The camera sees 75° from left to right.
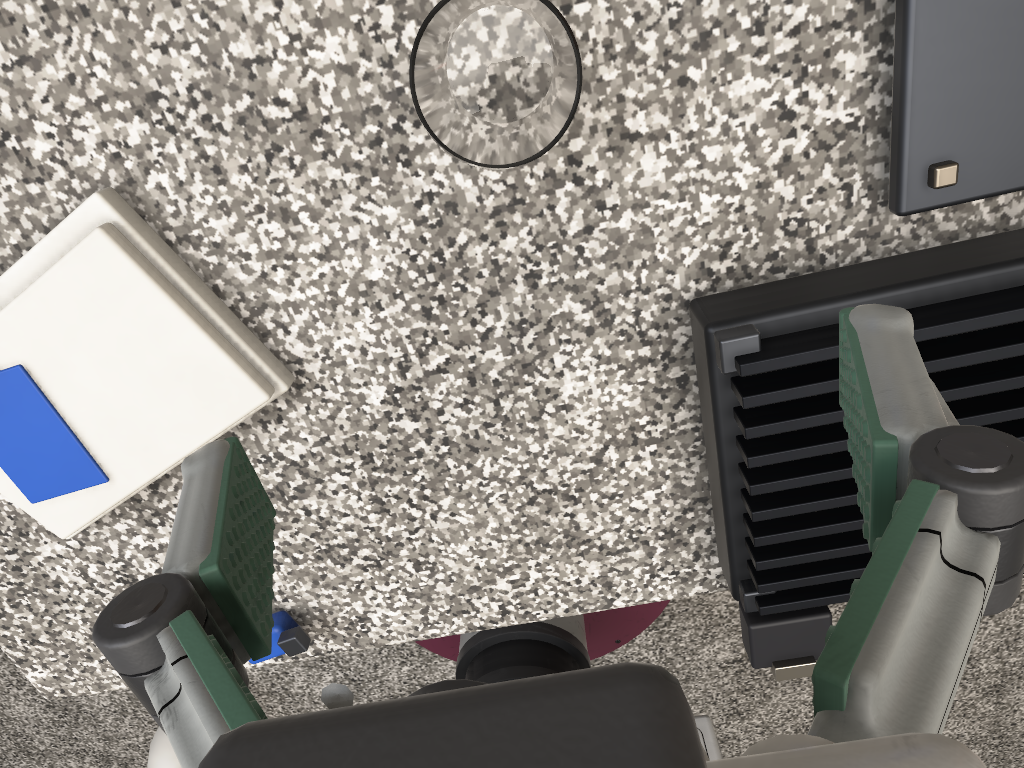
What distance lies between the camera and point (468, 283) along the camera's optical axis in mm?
403

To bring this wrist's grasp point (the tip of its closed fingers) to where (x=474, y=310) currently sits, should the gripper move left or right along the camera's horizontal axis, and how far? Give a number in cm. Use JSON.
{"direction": "left", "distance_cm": 2.8}

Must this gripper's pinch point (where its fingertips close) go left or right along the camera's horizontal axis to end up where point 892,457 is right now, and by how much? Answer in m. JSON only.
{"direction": "right", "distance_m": 0.055}

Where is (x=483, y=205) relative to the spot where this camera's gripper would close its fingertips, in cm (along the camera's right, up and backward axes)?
(-2.1, 11.0, -22.2)

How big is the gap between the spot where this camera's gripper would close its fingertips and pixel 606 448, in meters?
0.310

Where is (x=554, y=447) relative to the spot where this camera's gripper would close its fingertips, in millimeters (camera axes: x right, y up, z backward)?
(24, -36, -302)

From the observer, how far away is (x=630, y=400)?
0.442 metres

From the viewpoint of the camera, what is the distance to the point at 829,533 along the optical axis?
0.407 metres

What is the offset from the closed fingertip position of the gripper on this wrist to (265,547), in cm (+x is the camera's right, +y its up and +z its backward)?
(-6.0, -2.9, 0.9)

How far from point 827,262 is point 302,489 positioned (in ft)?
1.238

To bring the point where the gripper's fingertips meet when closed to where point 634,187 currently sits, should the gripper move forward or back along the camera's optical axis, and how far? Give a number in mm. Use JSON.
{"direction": "forward", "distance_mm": 217}

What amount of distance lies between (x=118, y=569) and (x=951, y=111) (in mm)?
620

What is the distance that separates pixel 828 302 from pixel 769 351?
0.144 feet

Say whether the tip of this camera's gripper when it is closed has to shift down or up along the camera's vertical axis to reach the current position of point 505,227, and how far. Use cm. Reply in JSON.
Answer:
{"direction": "up", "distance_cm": 9.9}

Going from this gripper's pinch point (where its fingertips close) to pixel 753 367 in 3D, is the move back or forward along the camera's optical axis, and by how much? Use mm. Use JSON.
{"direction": "forward", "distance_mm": 194}

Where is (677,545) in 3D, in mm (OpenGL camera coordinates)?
(125, -122, -503)

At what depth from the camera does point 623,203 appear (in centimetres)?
37.9

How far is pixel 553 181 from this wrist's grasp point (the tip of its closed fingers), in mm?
248

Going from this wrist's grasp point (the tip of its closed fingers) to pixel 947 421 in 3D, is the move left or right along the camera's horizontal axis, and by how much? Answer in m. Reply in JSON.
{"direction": "right", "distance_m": 0.069}

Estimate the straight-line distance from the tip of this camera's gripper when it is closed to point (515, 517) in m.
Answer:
0.344
